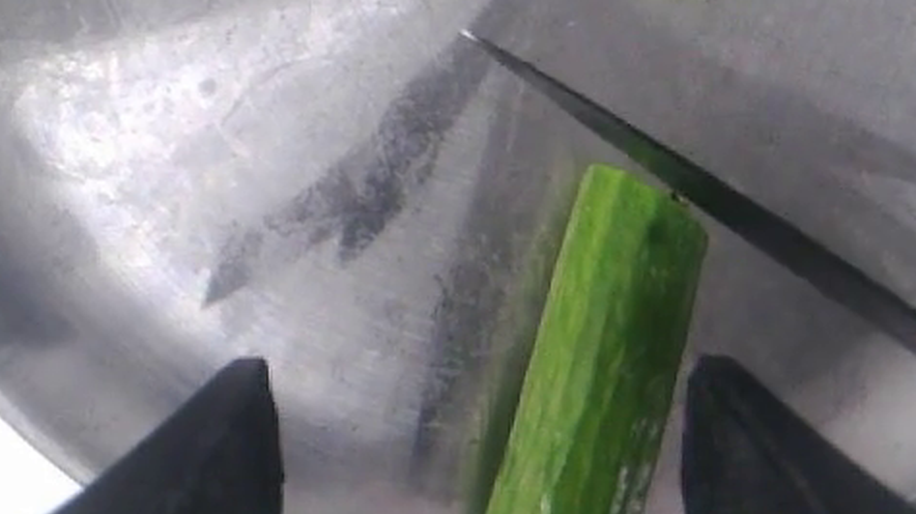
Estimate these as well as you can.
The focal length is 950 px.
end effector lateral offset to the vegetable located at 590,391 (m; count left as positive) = -0.015
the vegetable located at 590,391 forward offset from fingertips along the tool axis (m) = 0.016
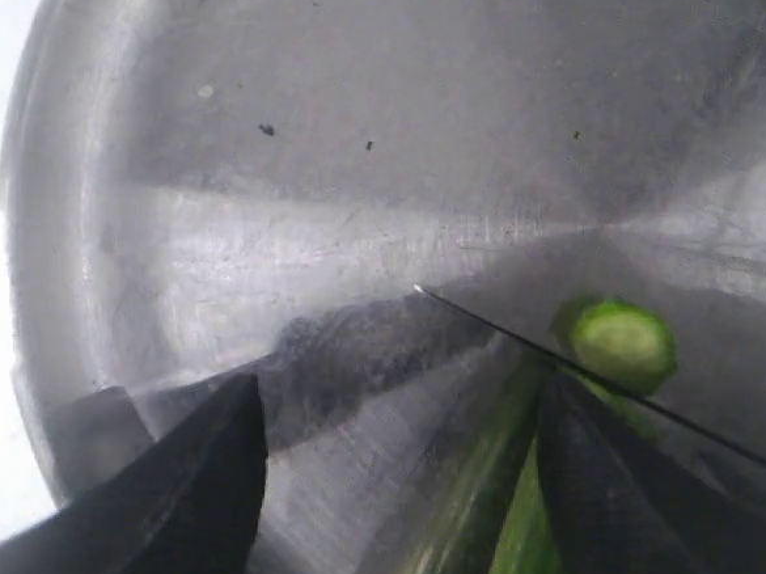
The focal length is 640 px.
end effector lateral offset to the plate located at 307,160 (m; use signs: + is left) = 0.021
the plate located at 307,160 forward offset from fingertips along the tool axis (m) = 0.038
